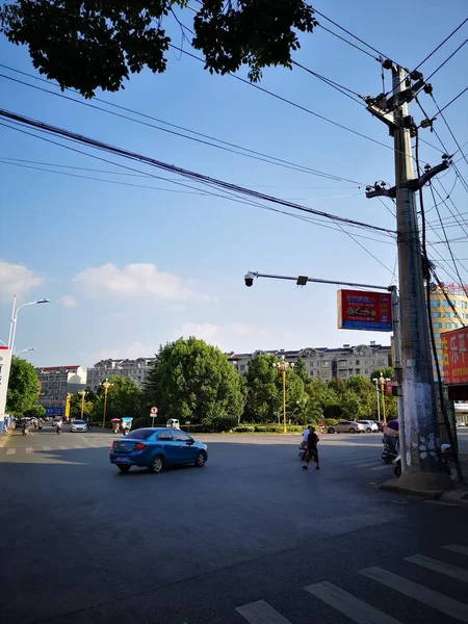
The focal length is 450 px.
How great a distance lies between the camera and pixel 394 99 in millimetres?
13750

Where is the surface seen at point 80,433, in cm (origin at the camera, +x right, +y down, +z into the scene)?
(-1895, 1497, 5534)

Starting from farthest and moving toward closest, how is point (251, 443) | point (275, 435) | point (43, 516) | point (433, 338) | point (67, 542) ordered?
1. point (275, 435)
2. point (251, 443)
3. point (433, 338)
4. point (43, 516)
5. point (67, 542)

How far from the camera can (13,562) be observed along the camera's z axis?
19.1ft

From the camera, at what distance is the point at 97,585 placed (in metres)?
5.02

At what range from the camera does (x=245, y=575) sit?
17.3 feet

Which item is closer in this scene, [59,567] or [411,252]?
[59,567]

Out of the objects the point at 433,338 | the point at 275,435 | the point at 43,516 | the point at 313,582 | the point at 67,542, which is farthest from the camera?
the point at 275,435

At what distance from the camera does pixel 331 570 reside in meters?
5.39

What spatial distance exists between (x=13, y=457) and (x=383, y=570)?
2043 centimetres

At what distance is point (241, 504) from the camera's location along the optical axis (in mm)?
9633

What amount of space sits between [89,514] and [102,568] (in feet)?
11.3

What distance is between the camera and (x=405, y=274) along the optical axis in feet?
43.1

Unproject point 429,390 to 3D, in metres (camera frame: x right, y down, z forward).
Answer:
(5.37, 2.16, 12.33)

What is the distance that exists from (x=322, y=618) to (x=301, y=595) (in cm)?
56

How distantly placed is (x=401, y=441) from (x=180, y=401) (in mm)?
40110

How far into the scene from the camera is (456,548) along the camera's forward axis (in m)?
6.28

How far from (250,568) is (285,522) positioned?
2.59 meters

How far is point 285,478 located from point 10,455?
50.5 feet

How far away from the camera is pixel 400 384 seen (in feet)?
41.9

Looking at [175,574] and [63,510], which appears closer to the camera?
[175,574]

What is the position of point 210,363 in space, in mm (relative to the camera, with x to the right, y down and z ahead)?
(-2721, 5987, 52094)

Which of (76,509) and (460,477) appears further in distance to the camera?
(460,477)
